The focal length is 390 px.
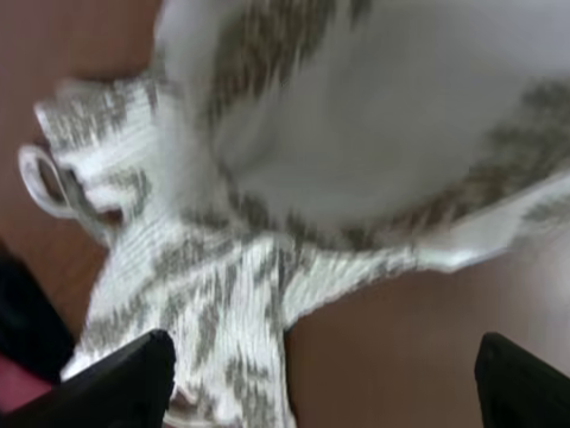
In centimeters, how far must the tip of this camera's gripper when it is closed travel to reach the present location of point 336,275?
7.6

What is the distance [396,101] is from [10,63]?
241 millimetres

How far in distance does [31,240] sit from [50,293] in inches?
1.71

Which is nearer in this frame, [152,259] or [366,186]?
[366,186]

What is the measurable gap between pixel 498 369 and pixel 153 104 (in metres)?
0.176

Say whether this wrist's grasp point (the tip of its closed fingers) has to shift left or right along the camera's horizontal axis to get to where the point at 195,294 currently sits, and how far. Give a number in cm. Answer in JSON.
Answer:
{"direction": "left", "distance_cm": 5.5}

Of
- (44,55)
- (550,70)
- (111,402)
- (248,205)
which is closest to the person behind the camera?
(111,402)

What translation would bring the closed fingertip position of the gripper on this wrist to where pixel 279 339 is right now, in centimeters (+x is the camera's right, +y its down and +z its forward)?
(-1.0, 3.2, 11.0)

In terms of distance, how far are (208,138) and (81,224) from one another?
0.461ft

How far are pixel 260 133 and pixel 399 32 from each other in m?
0.072

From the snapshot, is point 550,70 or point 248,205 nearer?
point 550,70

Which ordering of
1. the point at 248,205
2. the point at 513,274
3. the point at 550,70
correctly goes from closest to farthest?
the point at 550,70, the point at 513,274, the point at 248,205

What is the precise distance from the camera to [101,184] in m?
0.213

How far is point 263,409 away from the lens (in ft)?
0.759

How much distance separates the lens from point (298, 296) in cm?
18.4

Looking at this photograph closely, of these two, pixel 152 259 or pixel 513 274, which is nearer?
pixel 513 274

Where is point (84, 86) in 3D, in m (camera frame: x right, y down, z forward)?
(-0.113, -0.073, 0.229)

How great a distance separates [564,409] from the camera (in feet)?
0.190

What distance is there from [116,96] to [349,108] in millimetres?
115

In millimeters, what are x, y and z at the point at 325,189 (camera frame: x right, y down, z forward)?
(19, -11, 176)

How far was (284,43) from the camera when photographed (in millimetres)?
162

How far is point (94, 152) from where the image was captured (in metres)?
0.203

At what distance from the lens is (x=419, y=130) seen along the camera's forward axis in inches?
5.93

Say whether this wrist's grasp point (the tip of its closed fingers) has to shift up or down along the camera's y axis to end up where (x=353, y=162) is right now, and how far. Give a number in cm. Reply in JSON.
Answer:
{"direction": "up", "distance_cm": 5.7}

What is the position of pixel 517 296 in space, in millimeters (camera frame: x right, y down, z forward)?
(97, 34, 152)

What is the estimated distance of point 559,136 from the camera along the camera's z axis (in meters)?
0.126

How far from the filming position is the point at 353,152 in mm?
166
